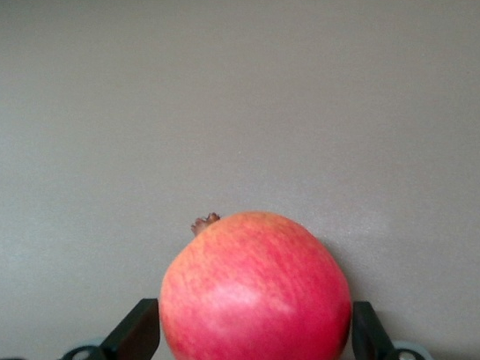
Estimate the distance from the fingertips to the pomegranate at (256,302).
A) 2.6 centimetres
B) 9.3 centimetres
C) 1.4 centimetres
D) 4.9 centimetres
D
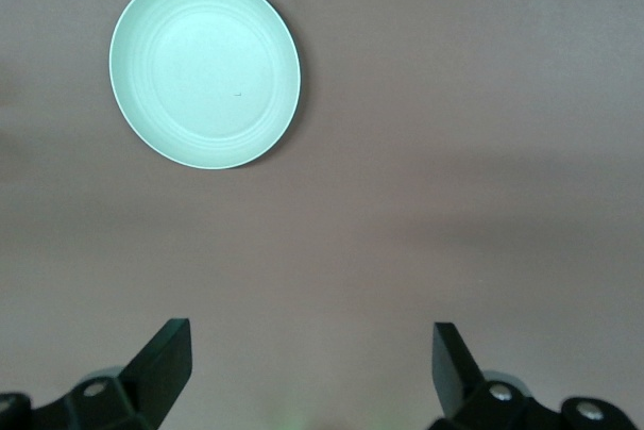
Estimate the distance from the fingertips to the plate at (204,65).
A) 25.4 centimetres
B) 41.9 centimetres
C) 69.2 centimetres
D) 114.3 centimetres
B
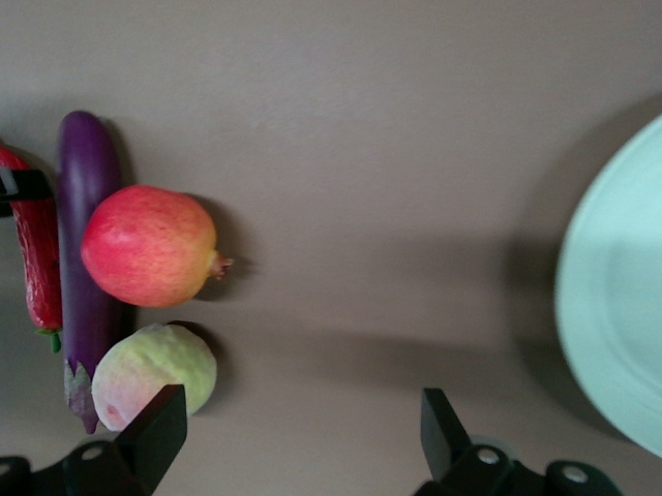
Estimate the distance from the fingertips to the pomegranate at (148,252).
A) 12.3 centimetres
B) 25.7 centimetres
A
